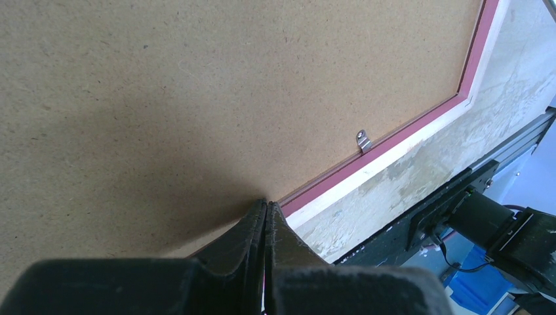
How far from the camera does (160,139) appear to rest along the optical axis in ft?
0.331

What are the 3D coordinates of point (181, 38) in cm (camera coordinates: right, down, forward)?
(-3.2, -3.8, 8.8)

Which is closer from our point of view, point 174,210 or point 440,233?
point 174,210

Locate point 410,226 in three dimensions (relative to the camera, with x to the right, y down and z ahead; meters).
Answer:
(0.162, 0.084, 0.355)

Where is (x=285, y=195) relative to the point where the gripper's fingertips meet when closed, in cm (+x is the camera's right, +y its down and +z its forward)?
(1.0, -0.5, 1.0)

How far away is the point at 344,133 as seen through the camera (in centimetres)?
16.0

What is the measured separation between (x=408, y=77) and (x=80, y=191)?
0.172m

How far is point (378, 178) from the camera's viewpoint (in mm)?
234

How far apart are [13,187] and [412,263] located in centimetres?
50.1

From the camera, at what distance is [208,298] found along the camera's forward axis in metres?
0.041

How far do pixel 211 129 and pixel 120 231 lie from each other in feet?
0.177

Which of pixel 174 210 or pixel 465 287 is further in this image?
pixel 465 287

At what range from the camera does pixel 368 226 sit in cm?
27.6

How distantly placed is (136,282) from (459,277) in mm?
1020

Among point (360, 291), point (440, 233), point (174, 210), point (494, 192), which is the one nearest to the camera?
point (360, 291)

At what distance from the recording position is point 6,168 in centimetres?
8.0

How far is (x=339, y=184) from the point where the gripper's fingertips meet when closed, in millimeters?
47

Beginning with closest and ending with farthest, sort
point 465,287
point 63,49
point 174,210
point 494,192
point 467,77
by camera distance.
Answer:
point 63,49, point 174,210, point 467,77, point 494,192, point 465,287

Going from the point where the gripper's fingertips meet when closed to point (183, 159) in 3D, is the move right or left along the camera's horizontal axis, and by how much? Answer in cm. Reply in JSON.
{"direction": "left", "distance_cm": 3.1}

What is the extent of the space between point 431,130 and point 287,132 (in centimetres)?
12.3

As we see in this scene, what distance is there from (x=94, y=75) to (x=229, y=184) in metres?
0.068

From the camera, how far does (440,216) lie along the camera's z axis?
0.377m

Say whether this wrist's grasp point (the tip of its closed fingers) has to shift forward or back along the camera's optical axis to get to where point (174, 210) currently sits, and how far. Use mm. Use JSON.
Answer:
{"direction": "back", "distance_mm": 28}

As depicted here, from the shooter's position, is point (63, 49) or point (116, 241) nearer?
point (63, 49)

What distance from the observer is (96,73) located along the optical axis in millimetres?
80

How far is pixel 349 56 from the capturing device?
5.21 inches

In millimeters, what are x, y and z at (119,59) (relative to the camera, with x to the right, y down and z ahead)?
(-47, -29, 81)
